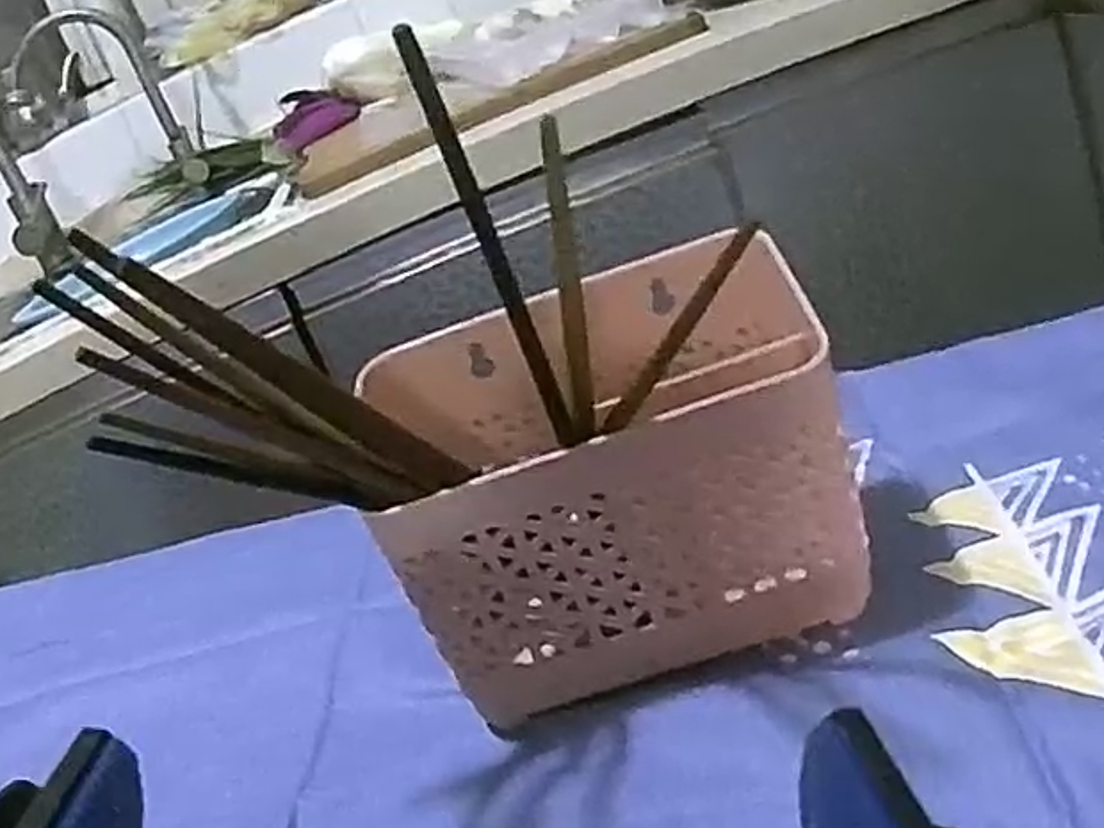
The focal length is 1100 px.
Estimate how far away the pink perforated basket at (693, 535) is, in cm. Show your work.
Physical size ~ 15.2 cm
Edge pixels: (384, 556), (837, 415)
Size in the image = sqrt((837 - 384)**2 + (556 - 415)**2) = 474 px
Depth = focal length * physical size / size in the image = 1100 * 15.2 / 474 = 35.3 cm
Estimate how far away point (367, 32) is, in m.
1.270
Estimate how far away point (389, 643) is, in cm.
47.4
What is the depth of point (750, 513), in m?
0.346
